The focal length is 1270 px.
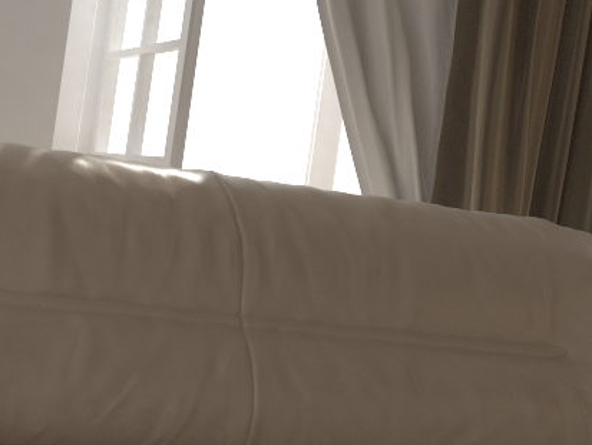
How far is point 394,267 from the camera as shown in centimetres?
219

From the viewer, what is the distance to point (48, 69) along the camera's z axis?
119 inches

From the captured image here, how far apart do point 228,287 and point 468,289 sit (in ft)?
1.50

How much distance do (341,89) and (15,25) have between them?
791mm

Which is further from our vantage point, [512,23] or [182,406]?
[512,23]

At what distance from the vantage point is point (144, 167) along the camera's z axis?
2.15 m

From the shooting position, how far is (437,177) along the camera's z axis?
3.00 metres

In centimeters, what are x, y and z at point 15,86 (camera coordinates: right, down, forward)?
(-67, -32, 299)

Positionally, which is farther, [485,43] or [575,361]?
[485,43]

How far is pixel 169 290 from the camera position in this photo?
1991mm

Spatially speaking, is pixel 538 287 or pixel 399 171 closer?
pixel 538 287

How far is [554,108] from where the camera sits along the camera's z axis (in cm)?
316

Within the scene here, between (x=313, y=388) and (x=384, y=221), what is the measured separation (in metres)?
0.39

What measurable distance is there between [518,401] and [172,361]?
613 millimetres

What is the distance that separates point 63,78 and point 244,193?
4.54ft

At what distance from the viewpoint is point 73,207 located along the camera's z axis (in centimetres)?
197

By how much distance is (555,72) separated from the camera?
3166 mm

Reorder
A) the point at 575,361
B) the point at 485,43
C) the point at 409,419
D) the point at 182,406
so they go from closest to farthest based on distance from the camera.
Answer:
the point at 182,406 < the point at 409,419 < the point at 575,361 < the point at 485,43

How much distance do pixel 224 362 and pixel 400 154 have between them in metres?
1.20

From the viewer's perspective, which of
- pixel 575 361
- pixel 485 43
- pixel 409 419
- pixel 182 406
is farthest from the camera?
pixel 485 43

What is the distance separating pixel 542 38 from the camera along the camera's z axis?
10.2ft

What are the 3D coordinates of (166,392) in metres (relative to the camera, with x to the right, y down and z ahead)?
(-0.19, 0.25, 1.89)

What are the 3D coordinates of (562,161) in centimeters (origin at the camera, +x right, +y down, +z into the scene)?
(65, -15, 315)
